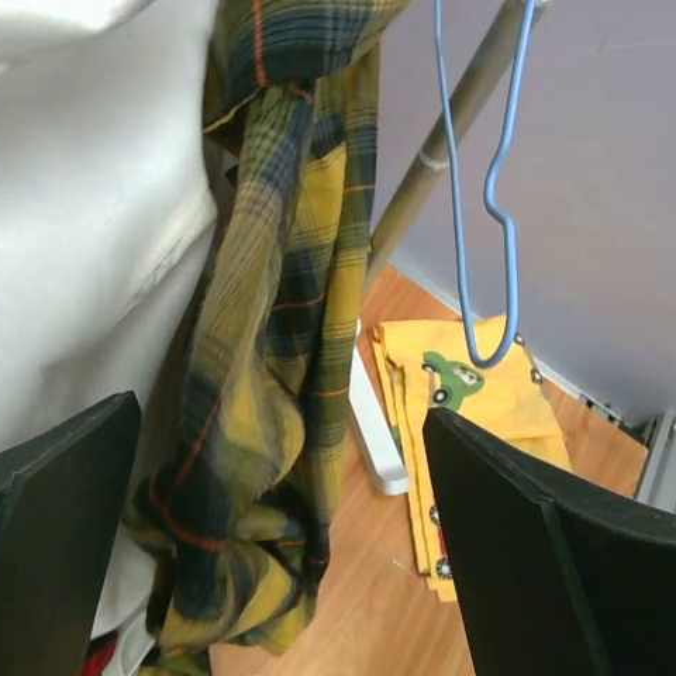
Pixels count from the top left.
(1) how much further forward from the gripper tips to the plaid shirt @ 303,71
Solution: approximately 9 centimetres
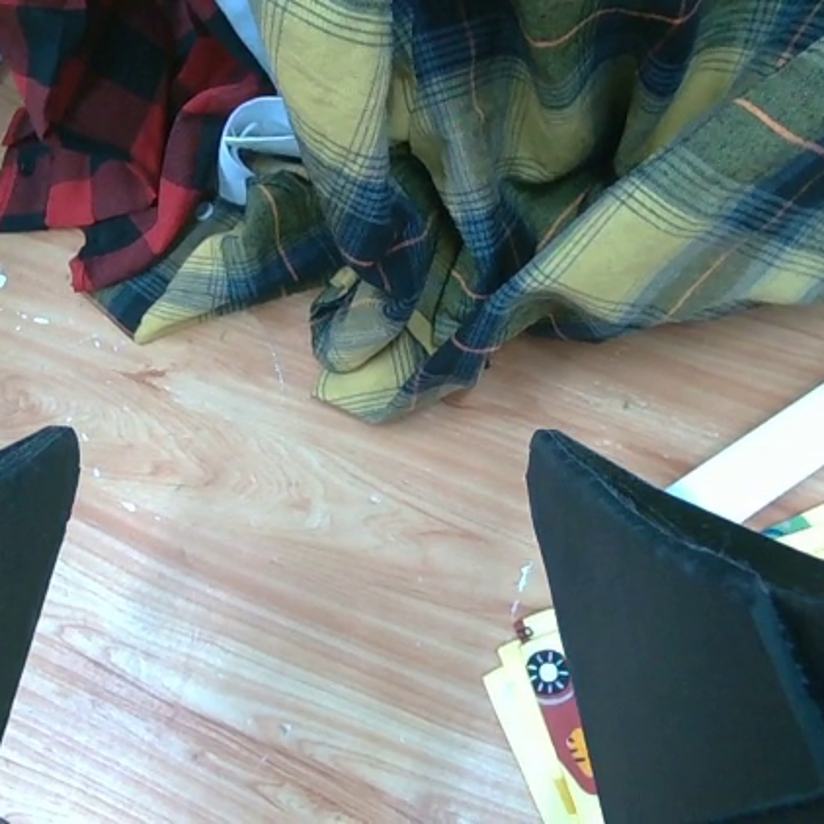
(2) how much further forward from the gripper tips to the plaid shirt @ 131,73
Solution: approximately 30 centimetres
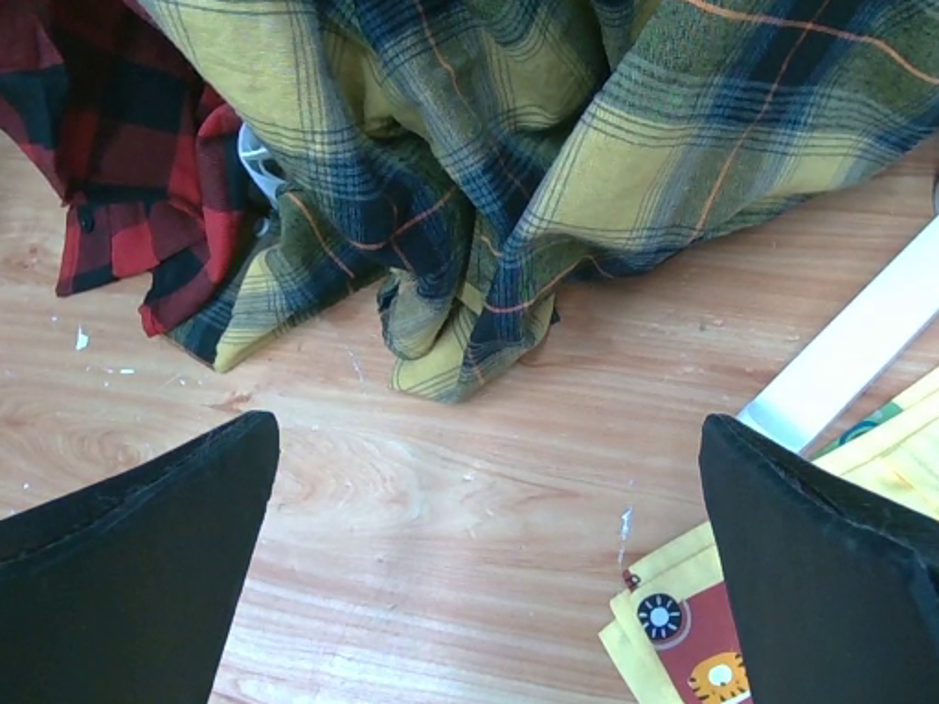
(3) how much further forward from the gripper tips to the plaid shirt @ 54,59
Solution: approximately 23 centimetres
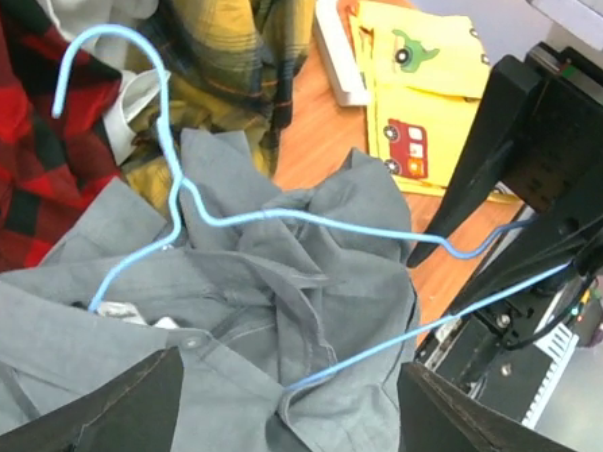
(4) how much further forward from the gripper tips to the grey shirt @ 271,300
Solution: approximately 16 centimetres
